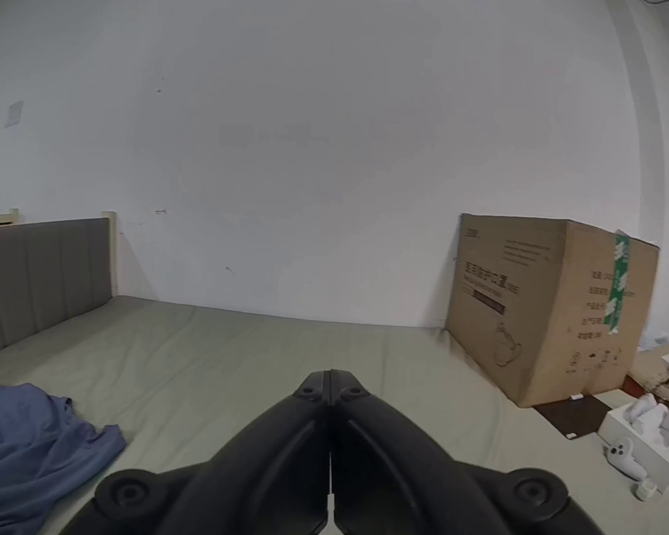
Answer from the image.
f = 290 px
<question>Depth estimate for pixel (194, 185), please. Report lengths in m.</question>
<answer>Close to 1.059 m.</answer>
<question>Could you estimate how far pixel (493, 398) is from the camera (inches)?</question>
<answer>I'd estimate 26.0 in.</answer>
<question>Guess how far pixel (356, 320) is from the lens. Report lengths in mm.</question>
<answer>Close to 1180 mm.</answer>
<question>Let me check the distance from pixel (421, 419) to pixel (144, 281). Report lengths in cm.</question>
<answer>Around 120.4 cm.</answer>
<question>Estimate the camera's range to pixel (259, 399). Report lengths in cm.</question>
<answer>Depth: 60.5 cm.</answer>
